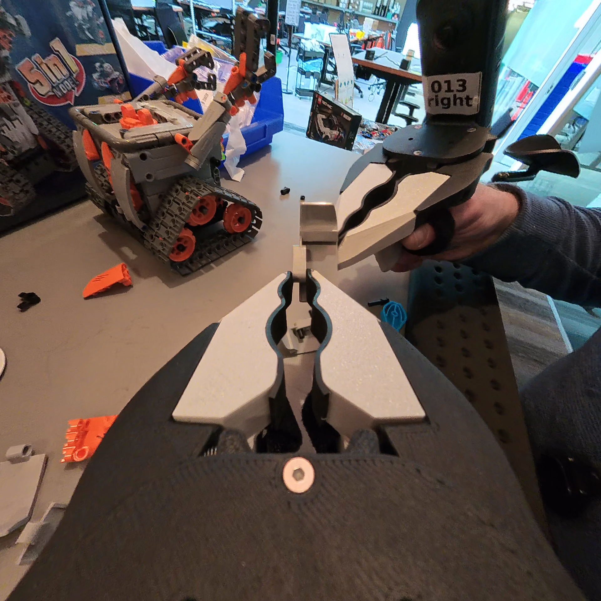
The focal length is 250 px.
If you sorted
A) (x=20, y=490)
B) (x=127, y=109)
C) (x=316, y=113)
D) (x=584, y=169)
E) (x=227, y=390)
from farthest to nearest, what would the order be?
(x=584, y=169)
(x=316, y=113)
(x=127, y=109)
(x=20, y=490)
(x=227, y=390)

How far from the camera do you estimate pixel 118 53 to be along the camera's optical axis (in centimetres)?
29.1

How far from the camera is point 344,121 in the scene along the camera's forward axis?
146.1 centimetres

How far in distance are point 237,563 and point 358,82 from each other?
241.49 inches

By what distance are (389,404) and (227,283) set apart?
23.1 cm

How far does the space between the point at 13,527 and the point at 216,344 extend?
16.6 cm

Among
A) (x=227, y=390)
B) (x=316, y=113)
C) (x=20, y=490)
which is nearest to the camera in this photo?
(x=227, y=390)

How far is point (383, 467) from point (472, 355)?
228 mm

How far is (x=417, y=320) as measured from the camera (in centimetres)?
25.2

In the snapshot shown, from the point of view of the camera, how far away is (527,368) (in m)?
1.59

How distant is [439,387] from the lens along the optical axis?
0.233ft

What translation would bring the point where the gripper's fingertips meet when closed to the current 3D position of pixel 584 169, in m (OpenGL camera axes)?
(3.779, 1.721, -3.199)

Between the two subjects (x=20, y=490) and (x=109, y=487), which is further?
(x=20, y=490)

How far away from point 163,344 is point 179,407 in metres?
0.17

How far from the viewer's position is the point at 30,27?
0.23 m

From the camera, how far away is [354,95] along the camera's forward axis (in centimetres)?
429.0

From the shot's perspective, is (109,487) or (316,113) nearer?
(109,487)

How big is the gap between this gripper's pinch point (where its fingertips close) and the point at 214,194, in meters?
0.15

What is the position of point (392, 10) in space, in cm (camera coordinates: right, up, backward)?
(160.4, 504.0, -438.7)

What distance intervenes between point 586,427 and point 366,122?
2533 millimetres

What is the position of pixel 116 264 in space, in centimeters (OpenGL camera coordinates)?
(-19.0, 3.8, -26.1)

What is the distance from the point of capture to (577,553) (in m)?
0.14

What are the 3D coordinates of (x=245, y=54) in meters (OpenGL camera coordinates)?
(-0.045, 0.201, -0.206)

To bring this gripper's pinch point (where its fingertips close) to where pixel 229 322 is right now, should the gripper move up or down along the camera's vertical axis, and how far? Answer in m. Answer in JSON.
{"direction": "down", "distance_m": 0.024}

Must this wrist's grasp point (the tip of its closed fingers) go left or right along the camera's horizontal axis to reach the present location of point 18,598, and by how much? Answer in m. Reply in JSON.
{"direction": "left", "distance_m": 0.043}

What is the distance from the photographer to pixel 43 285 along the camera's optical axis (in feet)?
0.77
